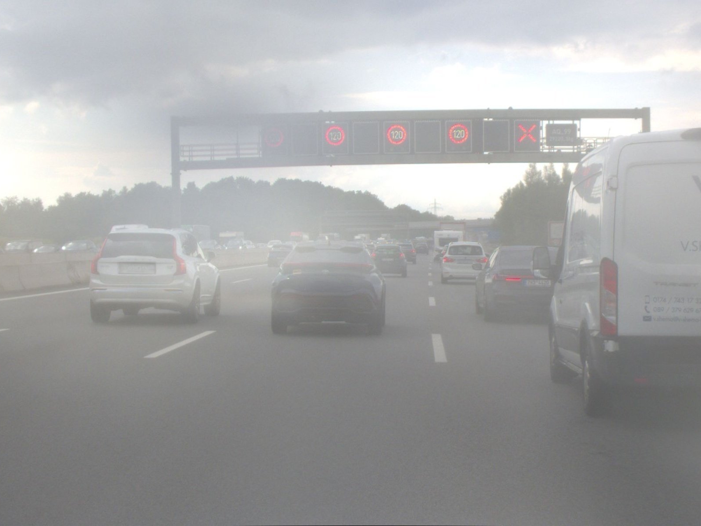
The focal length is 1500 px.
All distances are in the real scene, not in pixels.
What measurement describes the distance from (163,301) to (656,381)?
15.1 metres

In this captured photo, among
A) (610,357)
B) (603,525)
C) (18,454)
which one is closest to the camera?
(603,525)

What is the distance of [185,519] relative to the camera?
815 centimetres

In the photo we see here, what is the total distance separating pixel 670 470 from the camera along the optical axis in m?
11.1

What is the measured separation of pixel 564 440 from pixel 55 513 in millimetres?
4673

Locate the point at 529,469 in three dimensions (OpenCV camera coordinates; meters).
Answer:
(1.23, 1.41, 10.30)

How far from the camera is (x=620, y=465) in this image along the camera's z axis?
1100 cm

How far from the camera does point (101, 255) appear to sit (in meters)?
25.5

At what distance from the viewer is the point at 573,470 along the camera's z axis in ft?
34.6

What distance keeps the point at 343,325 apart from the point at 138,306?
4.34 meters

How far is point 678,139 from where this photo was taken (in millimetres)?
11510

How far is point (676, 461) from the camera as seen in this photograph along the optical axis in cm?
1107

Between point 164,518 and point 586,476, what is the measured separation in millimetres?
3216

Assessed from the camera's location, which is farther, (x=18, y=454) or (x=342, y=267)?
(x=342, y=267)

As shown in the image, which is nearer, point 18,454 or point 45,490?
point 45,490

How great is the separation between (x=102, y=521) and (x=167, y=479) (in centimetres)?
146

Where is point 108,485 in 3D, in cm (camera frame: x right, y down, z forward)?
(-153, 140, 950)

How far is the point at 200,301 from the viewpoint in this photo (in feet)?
86.9

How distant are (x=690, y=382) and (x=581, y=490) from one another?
7.65ft

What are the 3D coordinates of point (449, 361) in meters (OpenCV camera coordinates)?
(1.29, 1.28, 19.65)

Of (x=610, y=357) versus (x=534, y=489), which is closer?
(x=534, y=489)

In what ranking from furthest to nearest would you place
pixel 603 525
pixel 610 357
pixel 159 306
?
pixel 159 306 → pixel 610 357 → pixel 603 525

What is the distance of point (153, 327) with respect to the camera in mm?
25462
